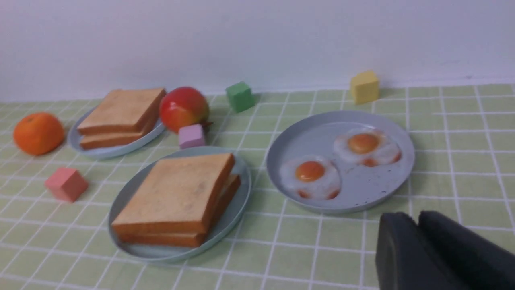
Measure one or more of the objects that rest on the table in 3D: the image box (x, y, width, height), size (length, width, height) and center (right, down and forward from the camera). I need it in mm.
1. round gray plate: [266, 110, 149, 104], [183, 172, 19], [104, 15, 480] mm

